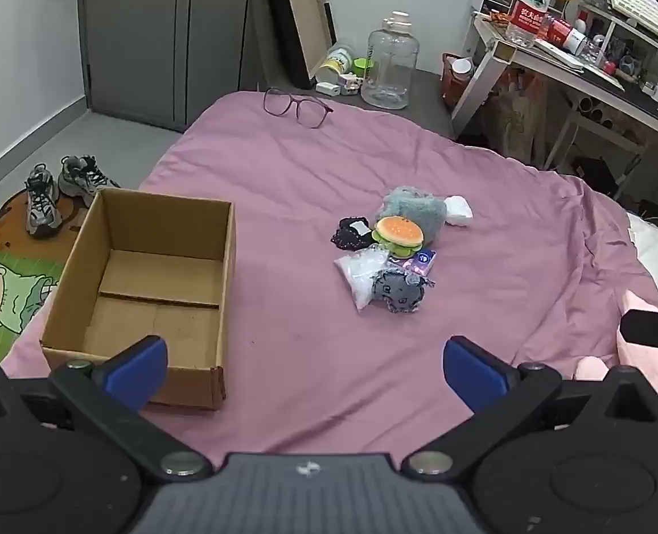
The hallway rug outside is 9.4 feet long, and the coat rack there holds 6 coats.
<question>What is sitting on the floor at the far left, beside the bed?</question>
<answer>It is a pair of grey and black sneakers.</answer>
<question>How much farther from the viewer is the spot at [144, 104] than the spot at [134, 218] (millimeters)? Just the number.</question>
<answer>1047</answer>
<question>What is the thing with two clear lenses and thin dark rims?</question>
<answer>A pair of glasses</answer>
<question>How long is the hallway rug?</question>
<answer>9.4 feet</answer>
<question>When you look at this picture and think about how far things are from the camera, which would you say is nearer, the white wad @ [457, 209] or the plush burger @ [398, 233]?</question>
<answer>plush burger</answer>
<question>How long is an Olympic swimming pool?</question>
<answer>50 metres</answer>
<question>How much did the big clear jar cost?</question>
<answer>The photo can't tell me that.</answer>
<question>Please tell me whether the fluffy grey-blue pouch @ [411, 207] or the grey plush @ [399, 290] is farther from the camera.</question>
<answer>fluffy grey-blue pouch</answer>
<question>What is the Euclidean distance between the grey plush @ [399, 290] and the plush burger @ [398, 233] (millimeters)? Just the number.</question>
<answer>78</answer>
